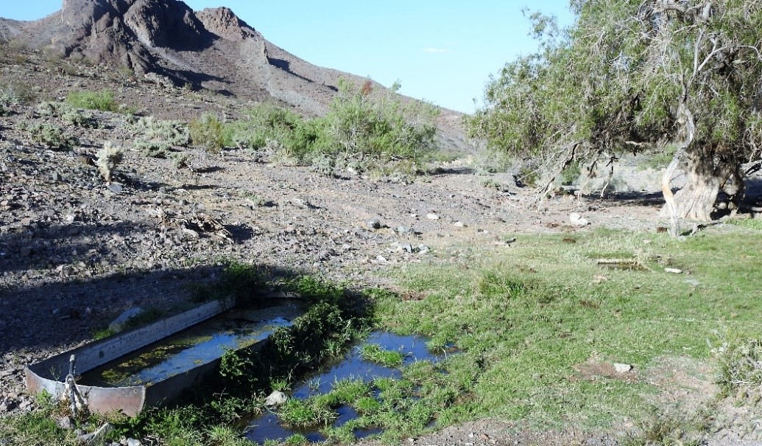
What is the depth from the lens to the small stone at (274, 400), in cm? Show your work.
Edge pixels: (265, 405), (286, 394)
Physical span across the view ≈ 22.1 cm
Span in the image = sqrt((286 - 265)^2 + (405 - 394)^2) = 24 px
Focal length ≈ 620 px
Distance from the camera = focal length * physical span / span in the image = 620 * 22.1 / 24 = 570.9 cm
